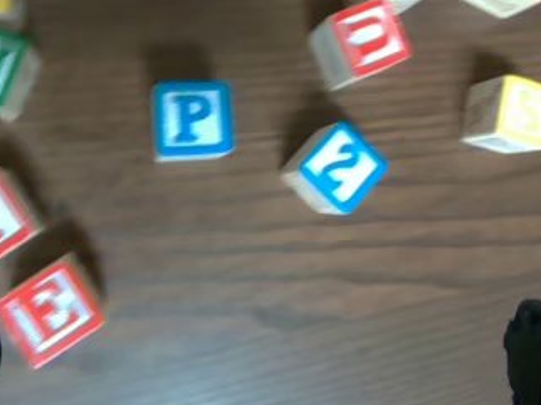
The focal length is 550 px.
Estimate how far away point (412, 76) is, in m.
0.276
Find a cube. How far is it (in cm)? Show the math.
Pixel: (335, 170)
Endpoints: (307, 143), (363, 199)
Size in pixels = sqrt((363 - 307)**2 + (199 - 143)**2) = 79 px
Actual size ~ 3.3 cm
Depth = focal length * actual size / size in pixels = 550 * 3.3 / 79 = 23.0 cm
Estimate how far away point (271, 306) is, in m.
0.250
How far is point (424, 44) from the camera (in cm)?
27.9
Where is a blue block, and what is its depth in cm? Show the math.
Pixel: (194, 103)
Endpoints: (153, 122), (232, 118)
Size in pixels = sqrt((232 - 153)**2 + (122 - 118)**2) = 79 px
Actual size ~ 3.2 cm
Depth = focal length * actual size / size in pixels = 550 * 3.2 / 79 = 22.3 cm
